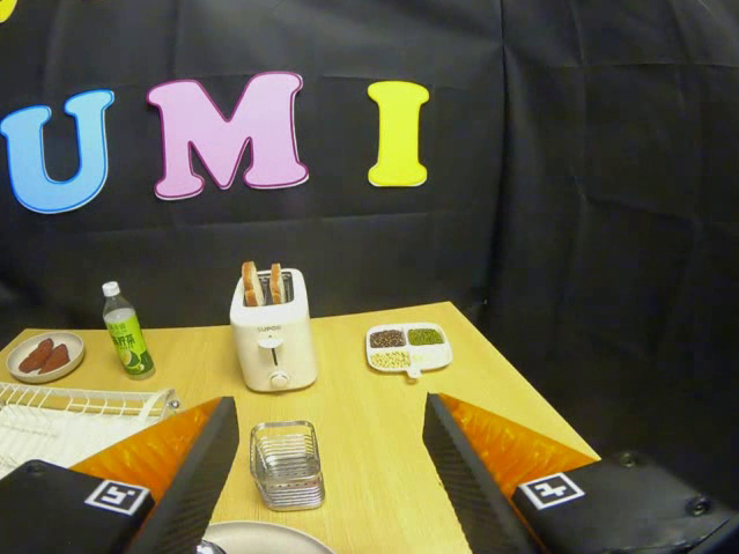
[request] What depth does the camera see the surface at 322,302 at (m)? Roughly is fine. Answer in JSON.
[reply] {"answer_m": 0.94}
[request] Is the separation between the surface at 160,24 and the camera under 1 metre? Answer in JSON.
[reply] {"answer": true}
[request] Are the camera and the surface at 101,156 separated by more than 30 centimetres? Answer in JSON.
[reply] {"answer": true}
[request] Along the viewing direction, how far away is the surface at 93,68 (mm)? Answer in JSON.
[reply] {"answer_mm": 546}
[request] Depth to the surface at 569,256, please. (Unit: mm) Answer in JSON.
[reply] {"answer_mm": 871}
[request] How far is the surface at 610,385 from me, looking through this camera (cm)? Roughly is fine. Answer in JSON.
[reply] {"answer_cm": 77}
